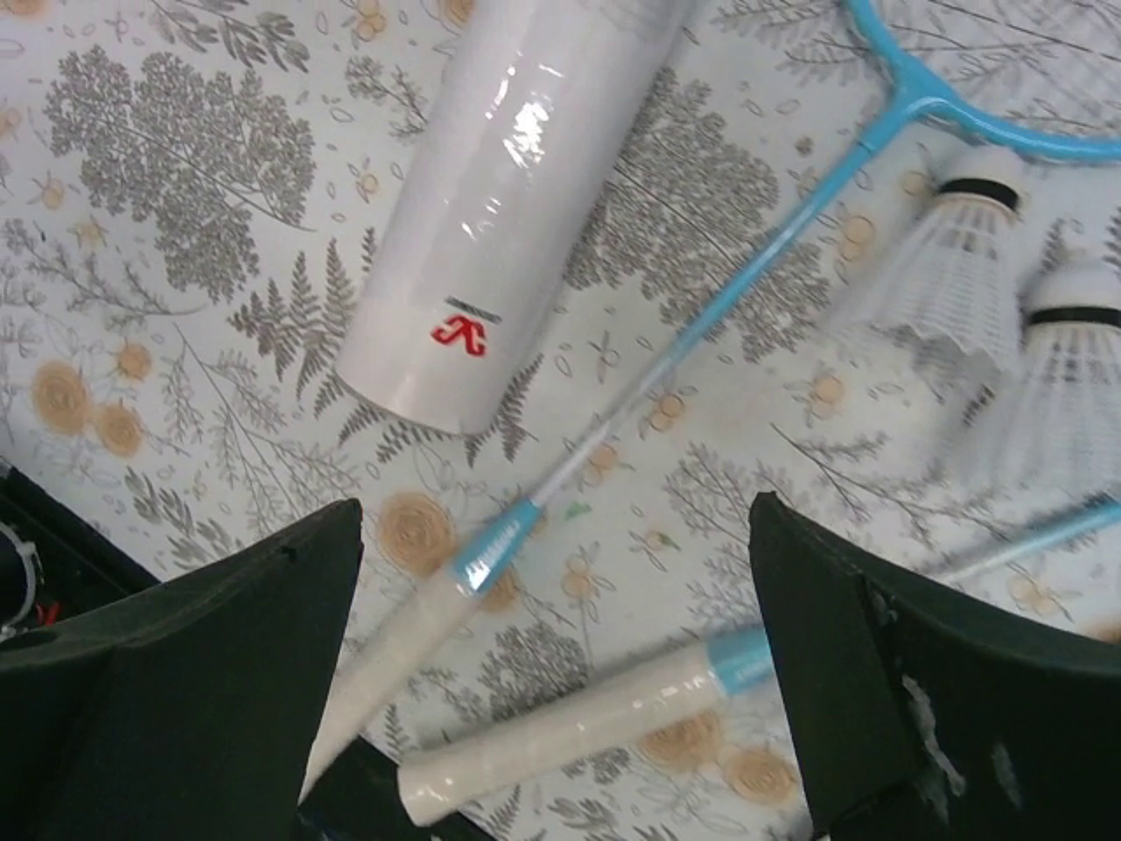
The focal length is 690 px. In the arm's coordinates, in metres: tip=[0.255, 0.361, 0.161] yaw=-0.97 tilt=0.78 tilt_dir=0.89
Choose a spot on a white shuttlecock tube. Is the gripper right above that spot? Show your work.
White shuttlecock tube: pixel (547, 79)
Where the gripper would land: (653, 429)
Error right in the picture ~ -0.028 m
Error up in the picture ~ 0.121 m
Picture right, in the arm's axes = (cos(yaw), sin(yaw)) = (cos(-0.97), sin(-0.97)) = (0.565, -0.825)
Picture up, in the arm's axes = (-sin(yaw), cos(yaw)) = (0.825, 0.565)
Move = error right * picture right + error up * picture up = -0.028 * (0.565, -0.825) + 0.121 * (0.825, 0.565) = (0.084, 0.091) m
Target = tip + move = (0.255, 0.361) + (0.084, 0.091) = (0.339, 0.452) m
Distance to move = sqrt(0.084**2 + 0.091**2) = 0.124 m
Lined up (within 0.02 m)? 0.124 >= 0.02, so no
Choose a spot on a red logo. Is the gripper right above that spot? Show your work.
Red logo: pixel (461, 328)
Where the gripper would land: (653, 429)
Error right in the picture ~ -0.057 m
Error up in the picture ~ 0.042 m
Picture right, in the arm's axes = (cos(yaw), sin(yaw)) = (cos(-0.97), sin(-0.97)) = (0.565, -0.825)
Picture up, in the arm's axes = (-sin(yaw), cos(yaw)) = (0.825, 0.565)
Move = error right * picture right + error up * picture up = -0.057 * (0.565, -0.825) + 0.042 * (0.825, 0.565) = (0.002, 0.071) m
Target = tip + move = (0.255, 0.361) + (0.002, 0.071) = (0.257, 0.432) m
Distance to move = sqrt(0.002**2 + 0.071**2) = 0.071 m
Lined up (within 0.02 m)? 0.071 >= 0.02, so no
